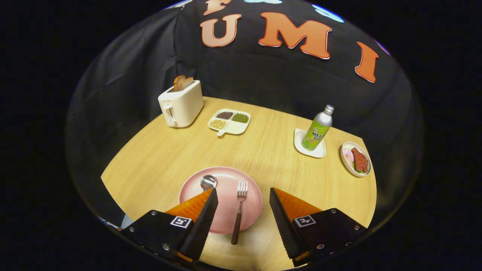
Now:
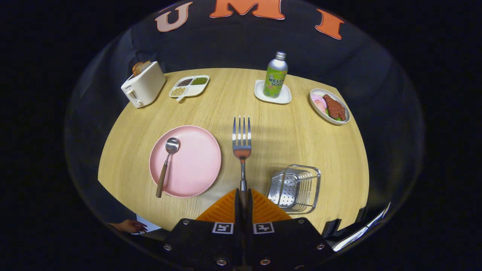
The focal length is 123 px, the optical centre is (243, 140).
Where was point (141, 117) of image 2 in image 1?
[172, 138]
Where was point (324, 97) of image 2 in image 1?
[352, 150]
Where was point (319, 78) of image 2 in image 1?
[348, 127]
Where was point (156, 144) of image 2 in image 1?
[191, 177]
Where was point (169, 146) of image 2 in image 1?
[205, 183]
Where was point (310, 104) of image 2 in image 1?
[340, 157]
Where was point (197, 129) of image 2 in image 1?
[239, 173]
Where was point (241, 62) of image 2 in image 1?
[281, 105]
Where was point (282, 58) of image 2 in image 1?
[330, 113]
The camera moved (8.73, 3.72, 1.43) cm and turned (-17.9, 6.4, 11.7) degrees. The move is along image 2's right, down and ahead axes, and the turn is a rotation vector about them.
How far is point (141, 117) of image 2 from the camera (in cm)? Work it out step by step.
Same point in image 1: (172, 138)
Lens distortion: too large to triangulate
Depth by eye ≈ 36.8 cm
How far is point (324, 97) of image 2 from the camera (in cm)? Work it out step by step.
Same point in image 1: (352, 150)
Lens distortion: too large to triangulate
Depth by eye ≈ 42.1 cm
